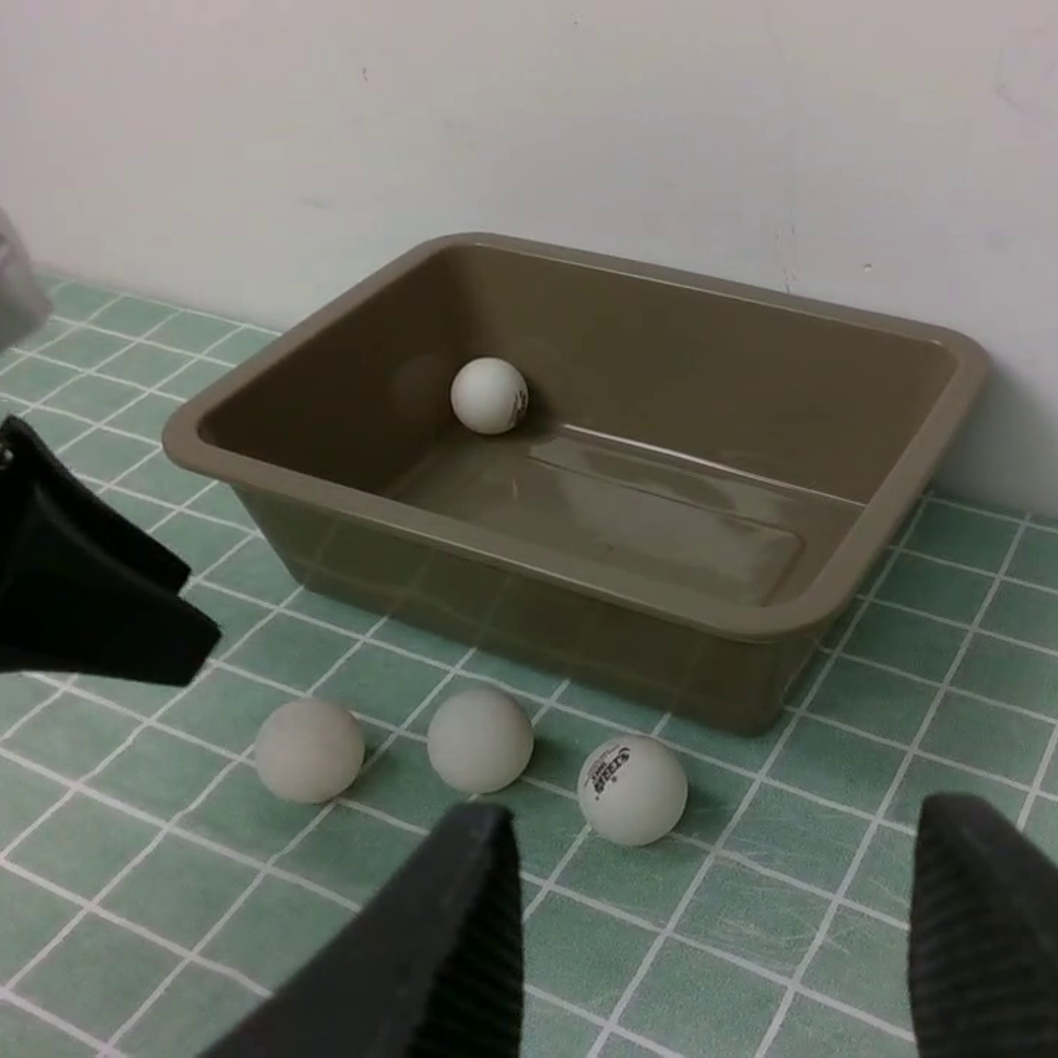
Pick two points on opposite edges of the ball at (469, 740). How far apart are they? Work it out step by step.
Actual size ~ 3.9 cm
Endpoints: (428, 740), (532, 740)
Apparent size = 532 - 428 = 104 px
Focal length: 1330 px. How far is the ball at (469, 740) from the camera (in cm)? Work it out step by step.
Depth = focal length * actual size / apparent size = 1330 * 3.9 / 104 = 49.9 cm
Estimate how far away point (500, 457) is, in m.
0.705
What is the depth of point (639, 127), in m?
0.622
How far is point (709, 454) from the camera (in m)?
0.688
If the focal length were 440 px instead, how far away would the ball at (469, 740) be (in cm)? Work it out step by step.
Depth = focal length * actual size / apparent size = 440 * 3.9 / 104 = 16.5 cm
